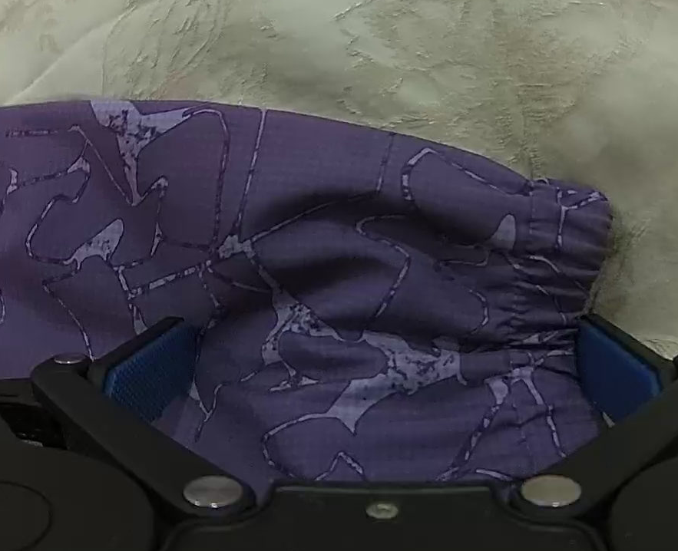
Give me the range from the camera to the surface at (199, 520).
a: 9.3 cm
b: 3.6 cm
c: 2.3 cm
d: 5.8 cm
d
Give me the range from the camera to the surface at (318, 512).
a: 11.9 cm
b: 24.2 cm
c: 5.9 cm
c
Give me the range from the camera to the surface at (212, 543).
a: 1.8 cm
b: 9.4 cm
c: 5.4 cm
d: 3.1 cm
c
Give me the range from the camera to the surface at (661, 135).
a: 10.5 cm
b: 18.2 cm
a
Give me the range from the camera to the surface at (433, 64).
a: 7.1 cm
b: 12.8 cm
b
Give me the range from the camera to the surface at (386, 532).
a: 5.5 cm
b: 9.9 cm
a
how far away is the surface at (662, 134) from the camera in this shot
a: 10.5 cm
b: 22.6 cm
a
